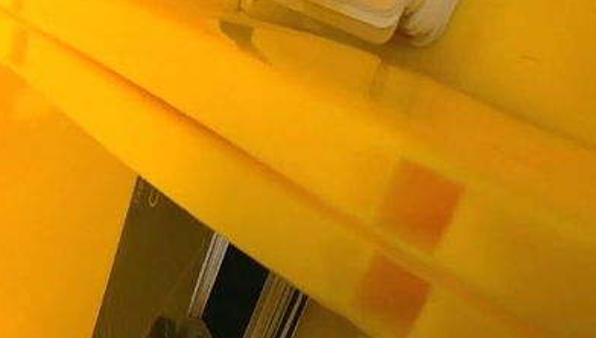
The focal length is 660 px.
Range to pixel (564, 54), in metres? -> 0.135 metres.
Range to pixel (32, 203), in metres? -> 0.160 metres.
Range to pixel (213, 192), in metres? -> 0.093 metres.
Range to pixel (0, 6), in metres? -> 0.124 metres.
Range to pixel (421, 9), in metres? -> 0.145 metres.
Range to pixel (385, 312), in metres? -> 0.080 metres.
